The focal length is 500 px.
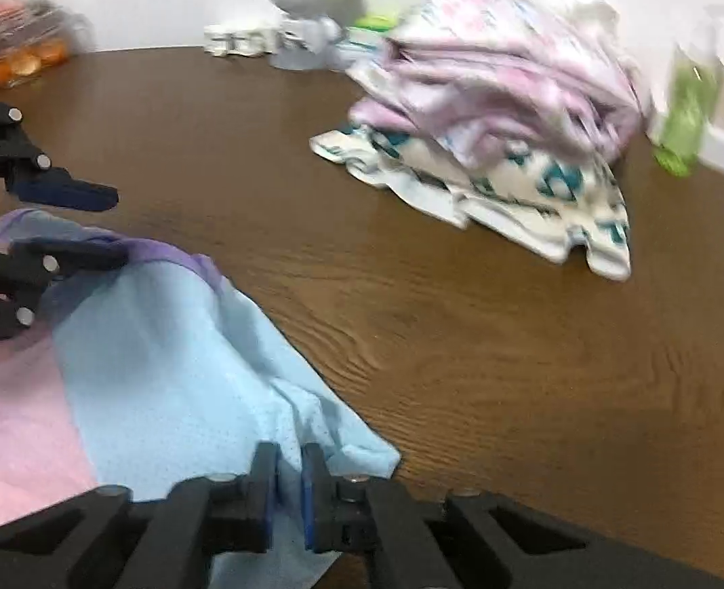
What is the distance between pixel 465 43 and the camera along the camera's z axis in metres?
0.266

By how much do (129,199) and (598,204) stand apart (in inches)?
12.86

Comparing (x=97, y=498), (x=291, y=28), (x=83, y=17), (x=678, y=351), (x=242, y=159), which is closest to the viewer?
(x=97, y=498)

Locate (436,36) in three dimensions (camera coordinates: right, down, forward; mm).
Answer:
(48, -152, 270)

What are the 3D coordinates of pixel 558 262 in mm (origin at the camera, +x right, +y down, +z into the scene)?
(114, -20, 277)

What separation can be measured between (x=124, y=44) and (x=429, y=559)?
0.799 meters

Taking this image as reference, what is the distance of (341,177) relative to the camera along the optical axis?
0.352m

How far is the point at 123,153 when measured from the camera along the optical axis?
1.375 feet

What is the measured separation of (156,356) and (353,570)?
4.53 inches

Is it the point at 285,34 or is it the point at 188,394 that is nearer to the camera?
the point at 188,394

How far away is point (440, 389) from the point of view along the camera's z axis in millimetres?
217

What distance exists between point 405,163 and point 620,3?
291 millimetres

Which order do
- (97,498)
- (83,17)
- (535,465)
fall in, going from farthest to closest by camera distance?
1. (83,17)
2. (535,465)
3. (97,498)

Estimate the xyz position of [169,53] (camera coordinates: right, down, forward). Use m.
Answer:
(-0.262, -0.351, 0.626)

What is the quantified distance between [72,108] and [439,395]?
59.3 centimetres

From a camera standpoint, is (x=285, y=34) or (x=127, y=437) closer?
(x=127, y=437)

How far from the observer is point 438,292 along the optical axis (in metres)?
0.262

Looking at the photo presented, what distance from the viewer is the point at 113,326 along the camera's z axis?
0.214m

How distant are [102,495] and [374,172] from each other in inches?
11.34

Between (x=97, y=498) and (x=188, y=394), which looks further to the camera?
(x=188, y=394)

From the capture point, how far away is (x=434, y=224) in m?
0.306

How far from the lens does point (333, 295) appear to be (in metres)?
0.263

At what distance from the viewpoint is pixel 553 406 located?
0.682 ft
